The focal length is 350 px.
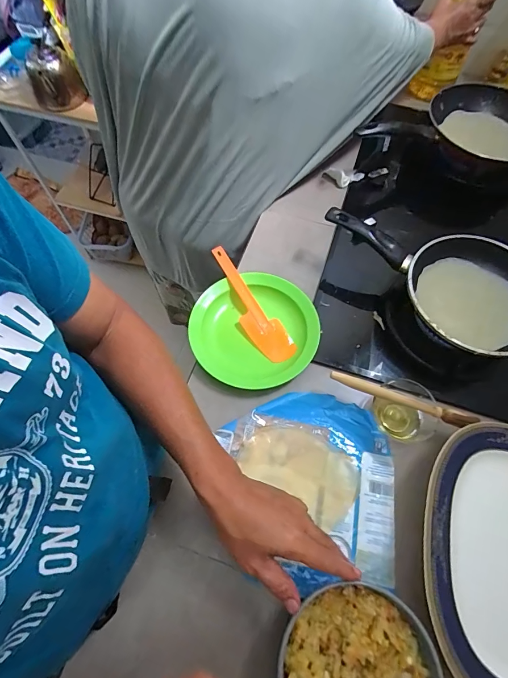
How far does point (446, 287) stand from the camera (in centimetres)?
56.9

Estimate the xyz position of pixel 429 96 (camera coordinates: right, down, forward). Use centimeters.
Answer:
(42.0, -58.0, 83.6)

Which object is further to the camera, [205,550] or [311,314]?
[311,314]

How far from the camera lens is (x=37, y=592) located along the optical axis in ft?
0.78

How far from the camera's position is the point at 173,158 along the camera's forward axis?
63.4 centimetres

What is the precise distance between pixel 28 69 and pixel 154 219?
24.89 inches

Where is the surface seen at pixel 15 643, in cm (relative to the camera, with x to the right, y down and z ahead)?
(-16.8, 21.4, 24.6)

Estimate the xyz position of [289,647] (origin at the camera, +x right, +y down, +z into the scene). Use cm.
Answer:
(3.6, 31.7, 35.8)

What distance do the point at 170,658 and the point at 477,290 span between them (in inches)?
25.85

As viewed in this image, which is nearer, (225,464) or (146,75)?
(225,464)

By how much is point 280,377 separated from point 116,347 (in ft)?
0.79

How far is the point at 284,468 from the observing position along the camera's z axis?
488 millimetres

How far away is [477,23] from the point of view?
69.3 centimetres

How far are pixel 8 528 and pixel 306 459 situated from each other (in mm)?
358

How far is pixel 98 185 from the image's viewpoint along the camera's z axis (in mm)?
1268

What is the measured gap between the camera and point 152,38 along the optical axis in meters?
0.51

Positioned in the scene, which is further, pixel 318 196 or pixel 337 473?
pixel 318 196

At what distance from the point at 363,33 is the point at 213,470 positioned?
632mm

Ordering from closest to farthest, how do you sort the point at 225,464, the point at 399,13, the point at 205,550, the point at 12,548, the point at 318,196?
the point at 12,548 < the point at 225,464 < the point at 205,550 < the point at 399,13 < the point at 318,196

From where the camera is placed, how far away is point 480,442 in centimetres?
45.6

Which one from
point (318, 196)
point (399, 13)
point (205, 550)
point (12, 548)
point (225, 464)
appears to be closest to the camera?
point (12, 548)

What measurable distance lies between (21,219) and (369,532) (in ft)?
1.68

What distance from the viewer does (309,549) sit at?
350mm
